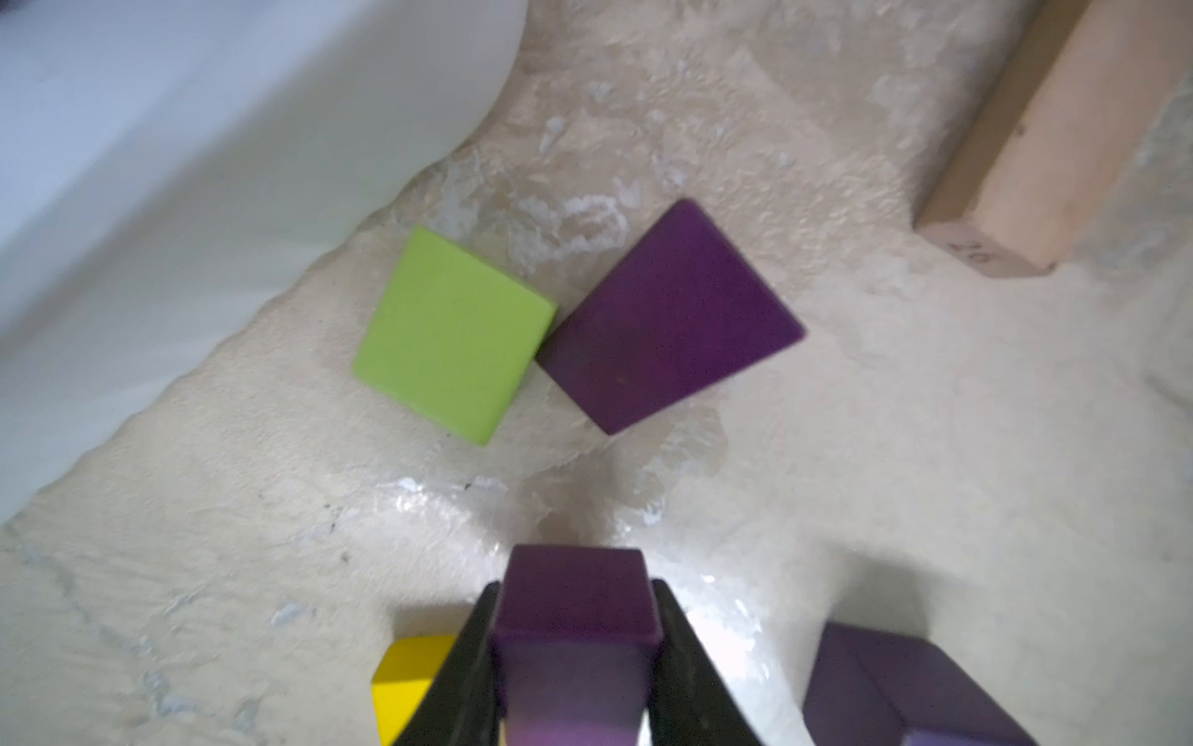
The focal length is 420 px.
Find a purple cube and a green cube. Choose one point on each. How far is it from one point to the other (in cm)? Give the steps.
Purple cube: at (578, 630), depth: about 7.0 cm
Green cube: at (457, 327), depth: about 7.7 cm
Gap in the image plane: about 5.3 cm
Depth gap = 7.7 - 7.0 = 0.7 cm
Straight-line distance = sqrt(gap in the image plane^2 + depth gap^2) = sqrt(5.3^2 + 0.7^2) = 5.3 cm
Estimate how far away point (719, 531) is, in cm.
11.4
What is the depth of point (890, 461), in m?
0.110
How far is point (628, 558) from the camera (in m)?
0.088
